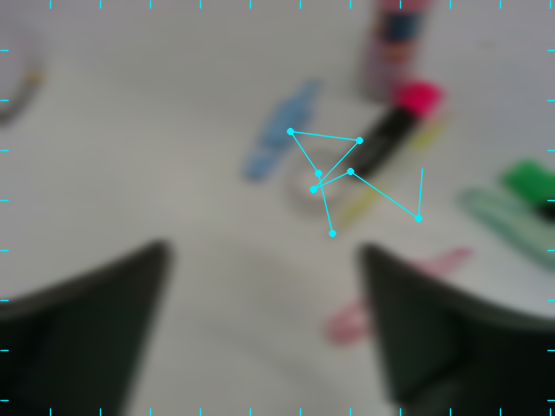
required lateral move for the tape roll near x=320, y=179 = Right.
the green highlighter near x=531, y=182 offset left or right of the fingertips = Right by 8 inches.
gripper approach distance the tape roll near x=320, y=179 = 5 inches.
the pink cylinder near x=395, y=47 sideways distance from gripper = Right by 4 inches.
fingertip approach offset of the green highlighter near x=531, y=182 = 4 inches.
